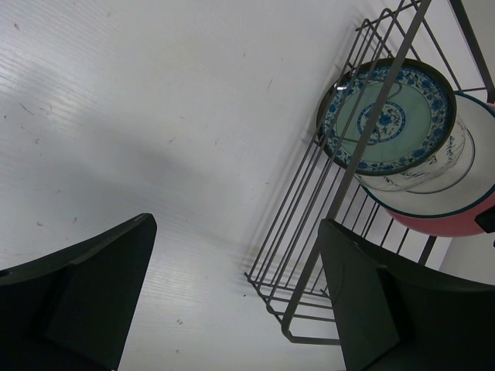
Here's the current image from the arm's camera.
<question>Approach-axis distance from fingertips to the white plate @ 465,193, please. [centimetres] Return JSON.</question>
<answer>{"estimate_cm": 15.2}</answer>
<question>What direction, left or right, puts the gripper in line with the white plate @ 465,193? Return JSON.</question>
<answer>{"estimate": "right"}</answer>
